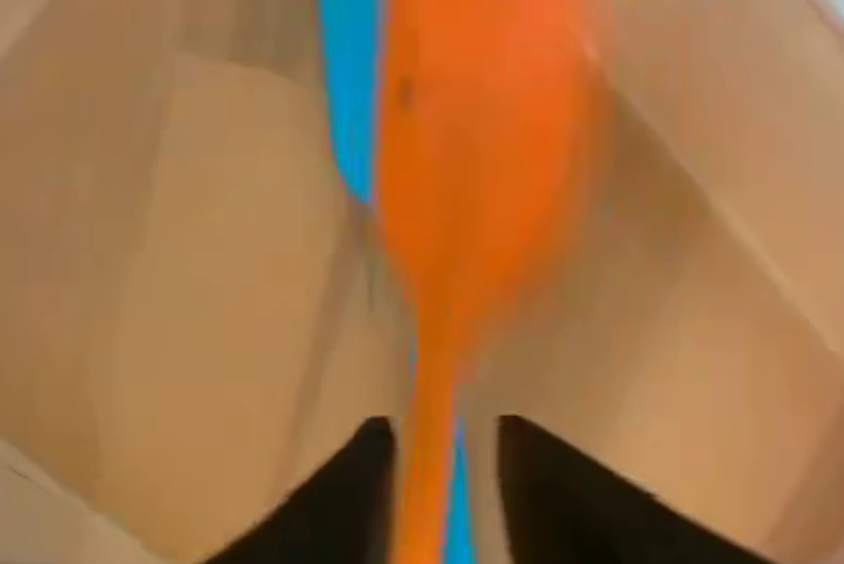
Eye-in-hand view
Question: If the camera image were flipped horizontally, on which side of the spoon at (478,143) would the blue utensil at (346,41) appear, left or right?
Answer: Right

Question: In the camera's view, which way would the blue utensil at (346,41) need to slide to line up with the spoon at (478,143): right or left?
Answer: Right

